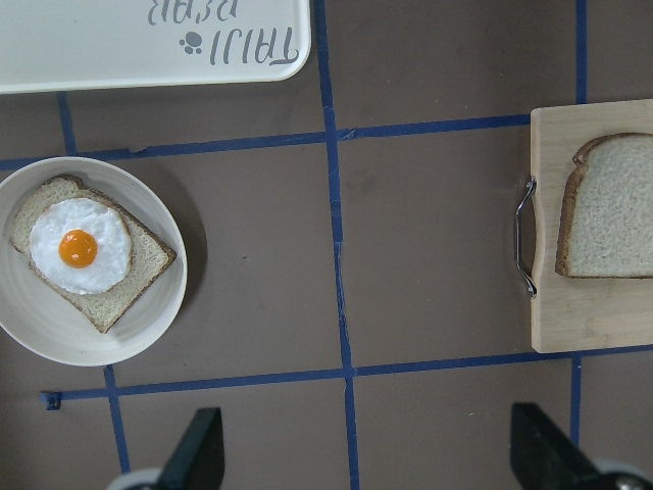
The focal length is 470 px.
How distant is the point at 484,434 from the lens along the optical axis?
50.6cm

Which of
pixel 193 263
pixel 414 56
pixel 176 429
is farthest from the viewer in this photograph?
pixel 176 429

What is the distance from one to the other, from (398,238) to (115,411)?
346mm

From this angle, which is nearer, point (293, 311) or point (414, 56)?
point (414, 56)

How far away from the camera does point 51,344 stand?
463mm

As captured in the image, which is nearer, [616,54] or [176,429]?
[616,54]

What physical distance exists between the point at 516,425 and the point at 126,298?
402mm

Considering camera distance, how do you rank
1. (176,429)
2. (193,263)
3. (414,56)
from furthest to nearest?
(176,429) → (193,263) → (414,56)

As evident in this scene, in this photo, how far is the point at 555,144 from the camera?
438mm

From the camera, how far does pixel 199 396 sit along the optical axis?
49.5cm

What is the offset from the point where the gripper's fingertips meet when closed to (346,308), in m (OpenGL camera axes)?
(0.006, -0.007, -0.319)

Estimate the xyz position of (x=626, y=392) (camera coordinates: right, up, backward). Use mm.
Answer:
(315, -156, -499)

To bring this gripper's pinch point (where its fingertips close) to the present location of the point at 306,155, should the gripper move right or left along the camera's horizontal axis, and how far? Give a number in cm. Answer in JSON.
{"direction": "left", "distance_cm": 3.3}

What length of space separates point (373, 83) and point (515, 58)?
0.133 metres

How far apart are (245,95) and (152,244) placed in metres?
0.164

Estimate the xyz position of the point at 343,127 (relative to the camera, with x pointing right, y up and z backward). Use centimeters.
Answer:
(1.4, 11.1, -44.7)

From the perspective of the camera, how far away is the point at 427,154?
45.3 centimetres

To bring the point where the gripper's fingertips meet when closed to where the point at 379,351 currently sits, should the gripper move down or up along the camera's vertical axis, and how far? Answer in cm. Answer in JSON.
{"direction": "down", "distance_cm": 5.2}

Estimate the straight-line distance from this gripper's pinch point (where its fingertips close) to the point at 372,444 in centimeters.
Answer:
38.2

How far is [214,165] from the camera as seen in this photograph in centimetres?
45.3

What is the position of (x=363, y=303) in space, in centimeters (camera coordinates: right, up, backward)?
(3.5, -5.9, -47.8)

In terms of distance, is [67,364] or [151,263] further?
[67,364]

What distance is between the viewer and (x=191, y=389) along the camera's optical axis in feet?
1.620

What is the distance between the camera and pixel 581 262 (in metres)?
0.446

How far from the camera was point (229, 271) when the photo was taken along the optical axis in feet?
1.547

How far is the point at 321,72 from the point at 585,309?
1.125 feet

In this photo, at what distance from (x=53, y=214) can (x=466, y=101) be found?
0.398m
